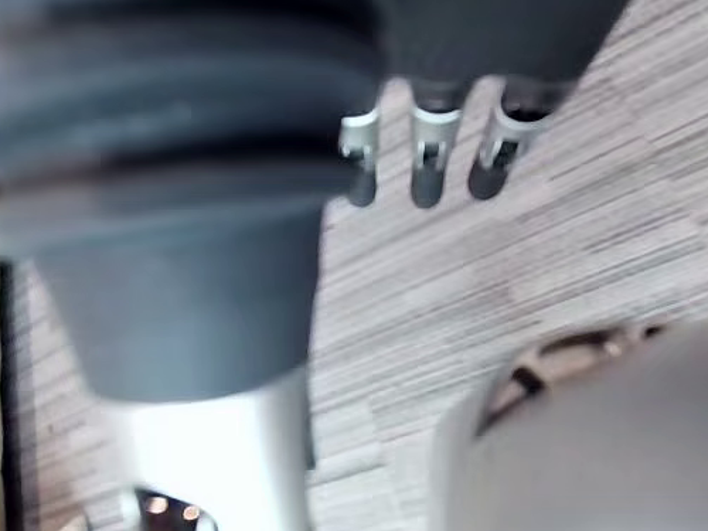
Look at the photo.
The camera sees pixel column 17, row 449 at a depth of 0.93 m.
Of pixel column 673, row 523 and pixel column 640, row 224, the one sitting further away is pixel column 640, row 224.
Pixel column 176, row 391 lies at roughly 0.07 m from the camera.
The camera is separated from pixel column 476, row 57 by 0.07 m.
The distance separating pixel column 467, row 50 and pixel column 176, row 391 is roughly 0.07 m.
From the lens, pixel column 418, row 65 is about 0.07 m away.
